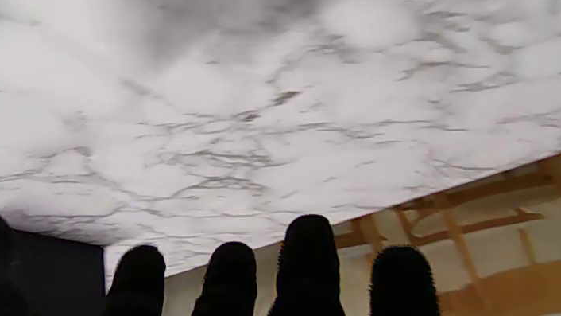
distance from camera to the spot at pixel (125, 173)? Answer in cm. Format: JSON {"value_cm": 28.2}
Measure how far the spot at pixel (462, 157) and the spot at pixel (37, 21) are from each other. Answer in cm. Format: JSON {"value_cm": 33.1}
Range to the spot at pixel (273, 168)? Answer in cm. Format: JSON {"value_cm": 32.9}
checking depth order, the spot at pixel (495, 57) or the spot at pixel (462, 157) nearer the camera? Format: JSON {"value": "spot at pixel (495, 57)"}
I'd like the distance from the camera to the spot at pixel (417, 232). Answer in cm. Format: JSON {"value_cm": 61.9}
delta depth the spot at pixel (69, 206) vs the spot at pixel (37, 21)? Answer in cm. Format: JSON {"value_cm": 16.5}
